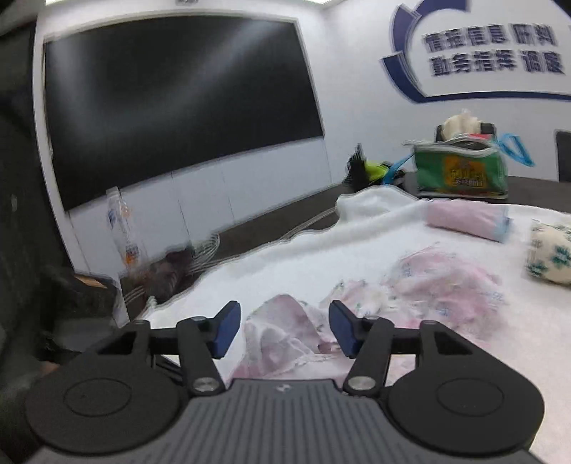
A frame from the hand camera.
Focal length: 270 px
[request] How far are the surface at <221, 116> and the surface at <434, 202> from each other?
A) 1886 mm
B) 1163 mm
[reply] A)
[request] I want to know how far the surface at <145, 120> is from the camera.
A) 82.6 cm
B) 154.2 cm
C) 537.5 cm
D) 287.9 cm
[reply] B)
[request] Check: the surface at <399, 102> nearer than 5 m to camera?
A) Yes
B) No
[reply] A)
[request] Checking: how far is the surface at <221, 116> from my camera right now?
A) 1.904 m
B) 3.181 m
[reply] A)
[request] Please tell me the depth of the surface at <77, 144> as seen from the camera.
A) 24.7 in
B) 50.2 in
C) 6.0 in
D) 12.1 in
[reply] B)
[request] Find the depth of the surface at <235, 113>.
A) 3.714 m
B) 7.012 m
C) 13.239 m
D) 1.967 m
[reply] D)
